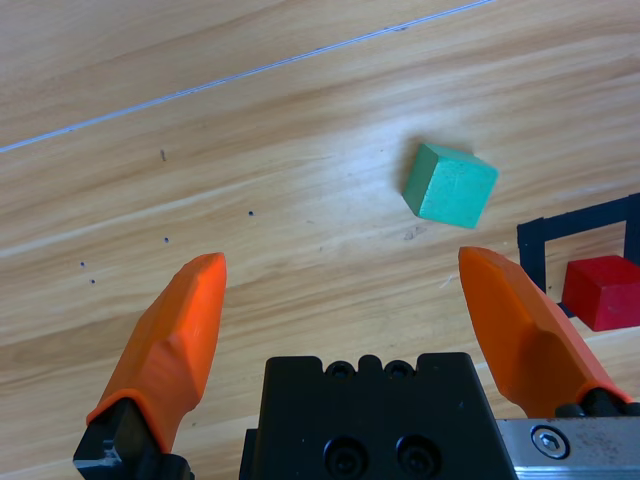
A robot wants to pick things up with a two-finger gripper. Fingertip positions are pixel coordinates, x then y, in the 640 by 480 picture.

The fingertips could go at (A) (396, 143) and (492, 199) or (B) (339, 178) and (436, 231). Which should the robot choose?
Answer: A

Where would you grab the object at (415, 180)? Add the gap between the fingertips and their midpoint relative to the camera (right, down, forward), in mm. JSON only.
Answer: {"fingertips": [[389, 208], [494, 151]], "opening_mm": 78, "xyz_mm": [83, -43, 268]}

